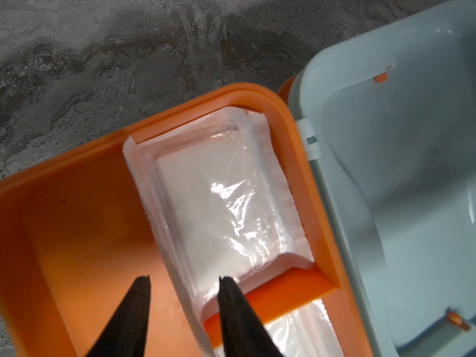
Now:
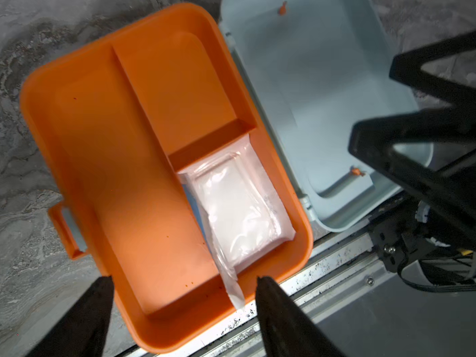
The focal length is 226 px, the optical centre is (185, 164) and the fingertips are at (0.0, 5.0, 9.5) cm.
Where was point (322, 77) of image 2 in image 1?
[428, 180]
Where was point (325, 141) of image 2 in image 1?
[422, 281]
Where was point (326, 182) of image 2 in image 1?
[411, 333]
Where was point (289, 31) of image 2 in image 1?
[387, 108]
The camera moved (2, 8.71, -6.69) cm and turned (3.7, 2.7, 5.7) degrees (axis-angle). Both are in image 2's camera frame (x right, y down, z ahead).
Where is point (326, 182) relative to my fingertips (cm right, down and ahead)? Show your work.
Same point in image 1: (411, 333)
Lens distortion: small
With the camera's turn undone = (411, 333) rotated by (-3.7, -2.7, -5.7) degrees = (417, 325)
Disparity in y = 325 - 182 = 143 px
Pixels from centre = 325 - 164 = 161 px
Depth = (focal length * move down - pixels from centre * move ahead) / disparity = (226 * 8.71 - 161 * (-6.69)) / 143 = (1968.46 - (-1077.09)) / 143 = 3045.55 / 143 = 21.3 cm
Right of the camera: about 13.2 cm
Down from the camera: about 1.5 cm
From the fingertips = (right, down, depth) - fingertips = (13.2, 1.5, 21.3) - (0.0, 5.0, 9.5) = (13.2, -3.5, 11.8) cm
Would closing now pinch that exact spot? no
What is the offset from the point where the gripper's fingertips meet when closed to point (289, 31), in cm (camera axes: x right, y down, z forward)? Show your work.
Same point in image 1: (387, 108)
Lens distortion: small, but non-square pixels can throw off triangulation
Estimated depth: about 22.4 cm
Right of the camera: about 10.3 cm
Down from the camera: about -12.3 cm
From the fingertips = (right, down, depth) - fingertips = (10.3, -12.3, 22.4) - (0.0, 5.0, 9.5) = (10.3, -17.3, 12.9) cm
Would closing now pinch that exact spot? no
